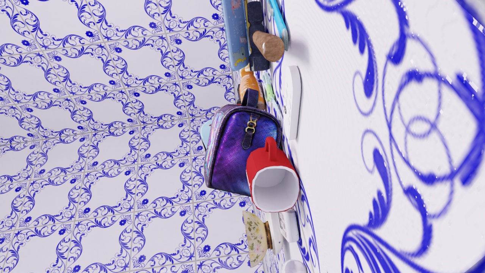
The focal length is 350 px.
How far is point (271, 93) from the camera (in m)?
0.678
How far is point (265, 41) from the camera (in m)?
0.526
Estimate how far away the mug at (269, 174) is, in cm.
59.8
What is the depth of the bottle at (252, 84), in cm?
92.2
